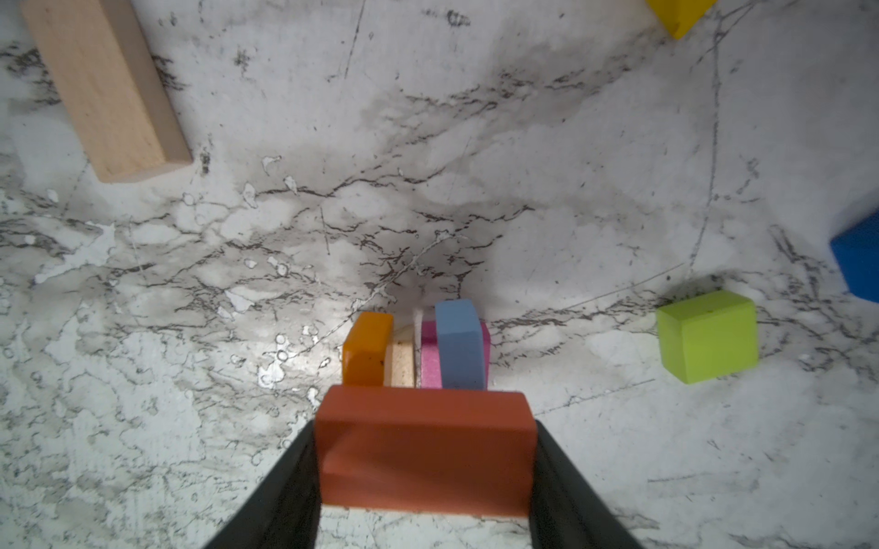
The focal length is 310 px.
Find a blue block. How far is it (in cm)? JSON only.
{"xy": [459, 328], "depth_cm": 10.2}
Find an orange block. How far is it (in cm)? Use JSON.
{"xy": [416, 450], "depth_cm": 8.3}
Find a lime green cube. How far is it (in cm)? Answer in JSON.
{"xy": [706, 326], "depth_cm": 12.7}
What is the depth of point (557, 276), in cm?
13.9
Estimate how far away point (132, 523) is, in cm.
17.2
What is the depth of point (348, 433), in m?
0.084
